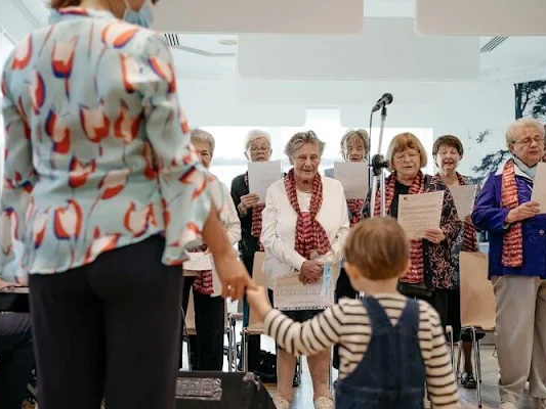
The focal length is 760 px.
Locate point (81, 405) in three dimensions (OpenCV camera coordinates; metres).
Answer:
(-0.36, 0.38, 1.43)

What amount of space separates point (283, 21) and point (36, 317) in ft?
13.5

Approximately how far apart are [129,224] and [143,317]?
0.17 metres

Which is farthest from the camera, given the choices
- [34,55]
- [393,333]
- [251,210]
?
[251,210]

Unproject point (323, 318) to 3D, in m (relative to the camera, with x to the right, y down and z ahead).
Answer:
(0.13, 0.29, 1.96)

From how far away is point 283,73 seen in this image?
736cm

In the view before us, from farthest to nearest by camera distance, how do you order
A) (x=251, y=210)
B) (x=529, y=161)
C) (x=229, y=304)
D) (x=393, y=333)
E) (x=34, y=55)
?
(x=229, y=304) → (x=251, y=210) → (x=529, y=161) → (x=393, y=333) → (x=34, y=55)

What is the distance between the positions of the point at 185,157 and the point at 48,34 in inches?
13.3

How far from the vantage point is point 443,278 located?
13.4 feet

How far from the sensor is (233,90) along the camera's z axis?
10.3 metres

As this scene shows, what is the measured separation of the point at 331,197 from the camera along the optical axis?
4095mm

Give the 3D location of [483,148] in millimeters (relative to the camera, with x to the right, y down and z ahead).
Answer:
(2730, -726, 9864)

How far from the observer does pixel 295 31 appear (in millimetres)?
5237

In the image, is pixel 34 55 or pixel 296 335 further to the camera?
pixel 296 335

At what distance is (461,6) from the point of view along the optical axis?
17.0ft

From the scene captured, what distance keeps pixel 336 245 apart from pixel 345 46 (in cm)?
381

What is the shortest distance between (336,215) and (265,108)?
20.6ft

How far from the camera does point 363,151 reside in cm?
532

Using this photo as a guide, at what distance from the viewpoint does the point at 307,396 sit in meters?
4.75

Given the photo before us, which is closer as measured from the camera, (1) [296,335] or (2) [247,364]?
(1) [296,335]

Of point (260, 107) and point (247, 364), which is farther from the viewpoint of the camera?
point (260, 107)

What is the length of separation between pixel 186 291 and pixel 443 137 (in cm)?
215

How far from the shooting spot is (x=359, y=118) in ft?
32.7
